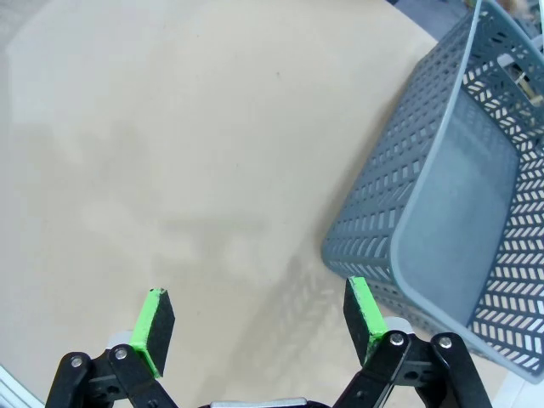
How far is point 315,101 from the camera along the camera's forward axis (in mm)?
274

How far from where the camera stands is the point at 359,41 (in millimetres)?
294

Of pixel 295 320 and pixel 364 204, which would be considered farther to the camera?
pixel 295 320

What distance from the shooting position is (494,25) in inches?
8.37

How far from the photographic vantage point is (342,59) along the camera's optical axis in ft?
0.94

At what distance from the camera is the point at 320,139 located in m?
0.27

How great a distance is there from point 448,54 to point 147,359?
0.931 ft

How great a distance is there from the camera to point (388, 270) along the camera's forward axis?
0.14 meters

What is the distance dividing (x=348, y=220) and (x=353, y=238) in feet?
0.11

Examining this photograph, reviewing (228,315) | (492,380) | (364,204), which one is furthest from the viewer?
(492,380)

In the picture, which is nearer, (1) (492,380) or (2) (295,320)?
(2) (295,320)

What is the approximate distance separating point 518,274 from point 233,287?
11.64 inches

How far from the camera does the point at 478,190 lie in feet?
0.98

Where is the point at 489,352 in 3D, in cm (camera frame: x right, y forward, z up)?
(14.1, 15.0, -9.1)

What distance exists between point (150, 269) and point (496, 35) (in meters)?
0.40

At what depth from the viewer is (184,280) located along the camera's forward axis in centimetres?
23.5

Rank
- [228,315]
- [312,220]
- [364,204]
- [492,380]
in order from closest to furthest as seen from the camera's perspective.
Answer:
[364,204] < [228,315] < [312,220] < [492,380]

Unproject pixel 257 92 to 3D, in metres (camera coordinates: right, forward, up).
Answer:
(-0.013, 0.263, 0.107)

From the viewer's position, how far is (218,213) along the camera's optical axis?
246mm

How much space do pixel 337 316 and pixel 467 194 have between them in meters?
0.20

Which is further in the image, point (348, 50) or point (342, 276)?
point (348, 50)

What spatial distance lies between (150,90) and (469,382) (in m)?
0.29

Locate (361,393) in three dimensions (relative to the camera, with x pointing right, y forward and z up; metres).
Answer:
(0.024, 0.071, -0.049)
